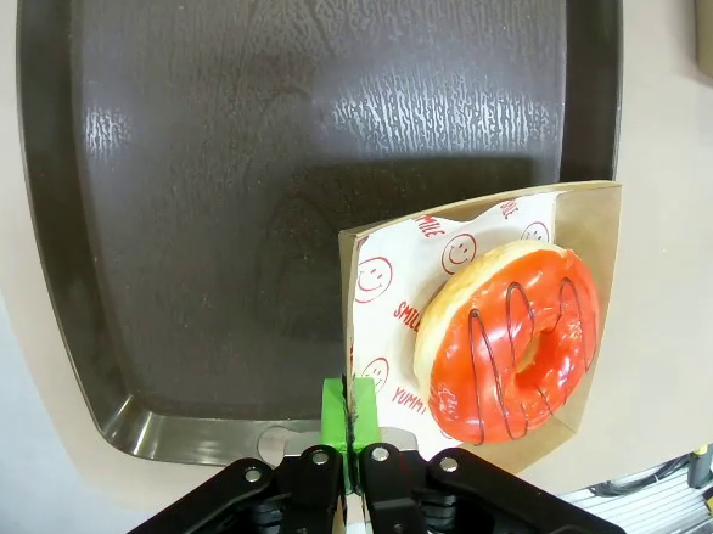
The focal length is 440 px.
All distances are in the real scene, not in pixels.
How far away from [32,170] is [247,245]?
0.391 ft

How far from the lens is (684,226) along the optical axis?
0.231m

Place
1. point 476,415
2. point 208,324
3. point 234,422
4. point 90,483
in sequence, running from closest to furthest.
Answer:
point 476,415 < point 208,324 < point 234,422 < point 90,483

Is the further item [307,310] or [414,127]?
[307,310]

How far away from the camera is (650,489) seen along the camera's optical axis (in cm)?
56.9

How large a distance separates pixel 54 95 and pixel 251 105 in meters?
0.105

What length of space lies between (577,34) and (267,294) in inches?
8.22

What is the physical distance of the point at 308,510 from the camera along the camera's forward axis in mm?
79

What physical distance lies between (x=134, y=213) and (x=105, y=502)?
261 millimetres

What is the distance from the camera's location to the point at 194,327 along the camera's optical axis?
23.1cm

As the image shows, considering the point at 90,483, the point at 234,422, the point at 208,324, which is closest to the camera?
the point at 208,324

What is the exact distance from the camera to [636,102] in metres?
0.201

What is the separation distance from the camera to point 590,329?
0.571 feet

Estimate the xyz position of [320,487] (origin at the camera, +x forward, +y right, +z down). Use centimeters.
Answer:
(8.6, -0.8, 4.7)

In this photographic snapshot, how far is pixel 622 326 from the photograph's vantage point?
0.255m

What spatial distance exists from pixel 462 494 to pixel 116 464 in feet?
0.957

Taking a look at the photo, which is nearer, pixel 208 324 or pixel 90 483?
pixel 208 324

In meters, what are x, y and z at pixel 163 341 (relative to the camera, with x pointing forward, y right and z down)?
(0.233, -0.110, 0.042)

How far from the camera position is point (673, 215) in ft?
0.747

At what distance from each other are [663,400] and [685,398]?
32 millimetres

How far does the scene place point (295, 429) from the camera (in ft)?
0.843

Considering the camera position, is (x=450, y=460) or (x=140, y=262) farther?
(x=140, y=262)

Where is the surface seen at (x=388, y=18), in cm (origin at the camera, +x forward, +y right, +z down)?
(17.8, 1.4, -11.2)
